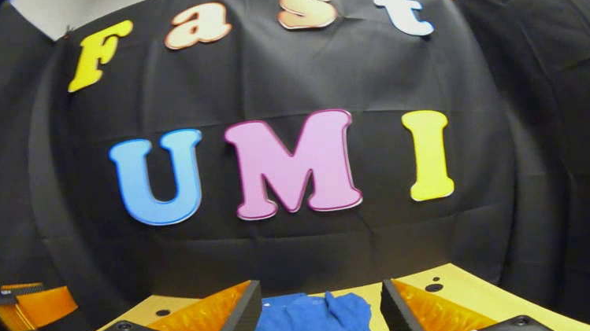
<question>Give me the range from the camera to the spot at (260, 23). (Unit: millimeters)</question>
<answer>Approximately 754 millimeters</answer>
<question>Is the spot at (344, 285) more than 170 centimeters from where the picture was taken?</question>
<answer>No</answer>
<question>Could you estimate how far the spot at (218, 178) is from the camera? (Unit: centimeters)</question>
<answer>Approximately 71.6 centimeters</answer>
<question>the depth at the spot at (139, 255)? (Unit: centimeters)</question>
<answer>Approximately 70.8 centimeters</answer>
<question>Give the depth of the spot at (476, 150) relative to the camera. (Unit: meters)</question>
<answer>Approximately 0.759 meters</answer>
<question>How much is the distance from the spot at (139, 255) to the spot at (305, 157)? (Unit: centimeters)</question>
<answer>Approximately 68.9 centimeters</answer>
